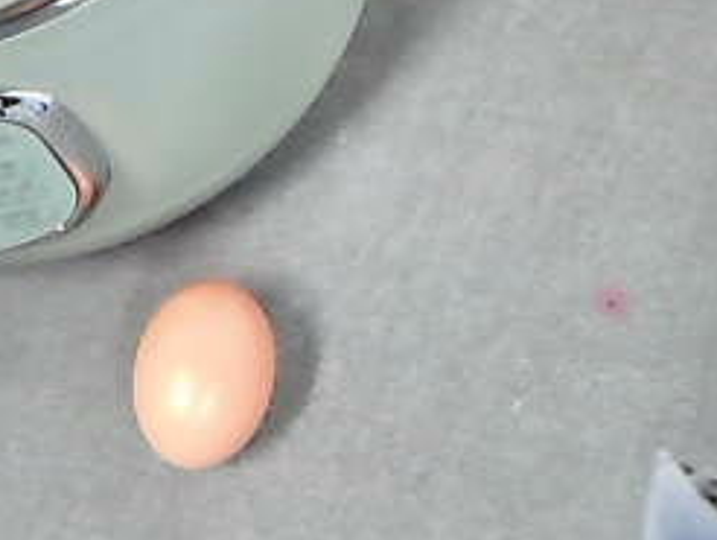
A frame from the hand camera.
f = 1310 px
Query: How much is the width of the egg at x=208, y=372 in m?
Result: Probably around 0.044m.
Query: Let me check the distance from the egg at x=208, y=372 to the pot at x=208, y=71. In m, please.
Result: My estimate is 0.087m.
